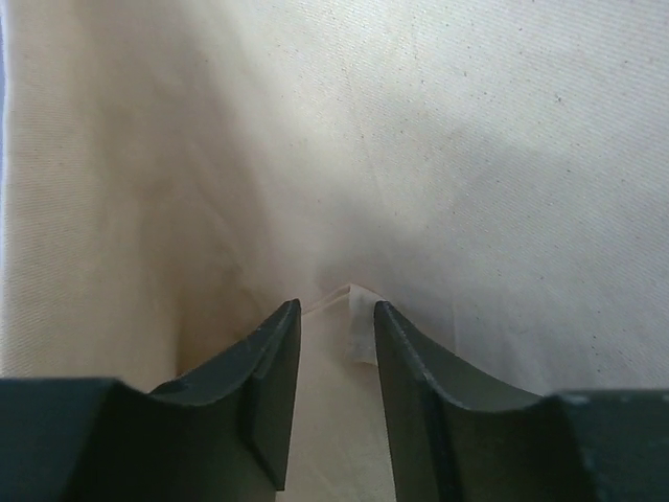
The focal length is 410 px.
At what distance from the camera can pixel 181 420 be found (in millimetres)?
46

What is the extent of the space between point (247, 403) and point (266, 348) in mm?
26

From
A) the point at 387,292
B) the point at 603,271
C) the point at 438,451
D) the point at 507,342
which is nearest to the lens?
the point at 438,451

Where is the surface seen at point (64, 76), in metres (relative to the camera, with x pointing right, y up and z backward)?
(-0.095, 0.061, -0.138)

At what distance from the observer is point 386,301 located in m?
0.137

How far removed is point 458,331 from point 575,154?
0.056 m

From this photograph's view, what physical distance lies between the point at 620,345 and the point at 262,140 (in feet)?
0.390

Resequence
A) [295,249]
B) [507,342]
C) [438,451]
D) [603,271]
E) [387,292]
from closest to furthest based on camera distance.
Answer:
[438,451]
[603,271]
[507,342]
[387,292]
[295,249]

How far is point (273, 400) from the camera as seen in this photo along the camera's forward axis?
0.092m

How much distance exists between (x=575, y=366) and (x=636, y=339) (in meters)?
0.015

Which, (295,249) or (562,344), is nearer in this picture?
(562,344)

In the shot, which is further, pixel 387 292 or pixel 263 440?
pixel 387 292

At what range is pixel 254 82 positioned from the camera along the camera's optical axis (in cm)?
13.4

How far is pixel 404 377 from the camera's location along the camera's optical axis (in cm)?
9.1

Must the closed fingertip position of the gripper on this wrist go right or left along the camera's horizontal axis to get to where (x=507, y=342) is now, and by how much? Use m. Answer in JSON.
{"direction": "right", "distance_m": 0.043}

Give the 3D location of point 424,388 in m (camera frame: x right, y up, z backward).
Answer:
(0.014, -0.023, -0.071)

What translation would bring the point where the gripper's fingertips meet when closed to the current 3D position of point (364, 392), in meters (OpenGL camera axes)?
(0.009, -0.032, -0.001)

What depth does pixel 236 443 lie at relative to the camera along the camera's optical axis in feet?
0.205

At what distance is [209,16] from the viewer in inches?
5.30

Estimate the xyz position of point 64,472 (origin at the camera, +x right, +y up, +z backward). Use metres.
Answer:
(-0.021, -0.016, -0.030)

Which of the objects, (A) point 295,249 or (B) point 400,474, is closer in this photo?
(B) point 400,474

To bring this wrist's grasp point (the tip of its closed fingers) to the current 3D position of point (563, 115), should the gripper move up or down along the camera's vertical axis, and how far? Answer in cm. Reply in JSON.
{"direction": "up", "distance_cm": 4.4}

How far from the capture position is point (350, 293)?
0.141 m

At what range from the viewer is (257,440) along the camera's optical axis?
76 millimetres

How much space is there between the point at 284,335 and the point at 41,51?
0.406ft

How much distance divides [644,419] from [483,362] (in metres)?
0.084

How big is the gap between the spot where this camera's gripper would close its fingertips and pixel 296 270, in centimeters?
2.2
